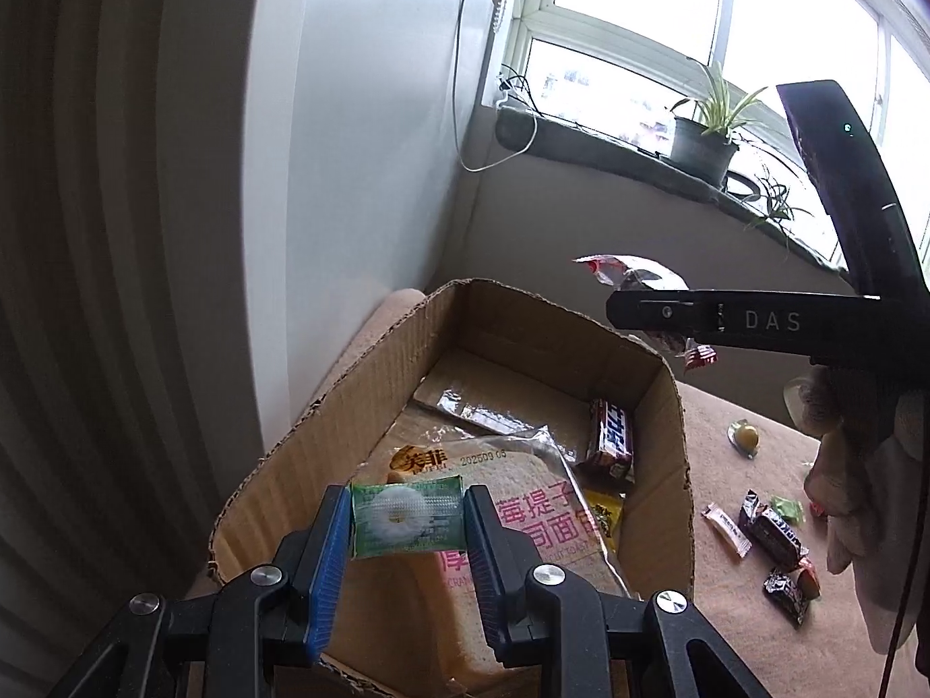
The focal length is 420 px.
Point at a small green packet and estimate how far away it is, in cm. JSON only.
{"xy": [420, 515], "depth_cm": 11.9}
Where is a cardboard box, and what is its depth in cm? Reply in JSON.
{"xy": [514, 330], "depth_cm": 30.0}
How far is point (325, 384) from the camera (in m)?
0.293
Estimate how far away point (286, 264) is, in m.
0.169
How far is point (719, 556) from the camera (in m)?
0.204
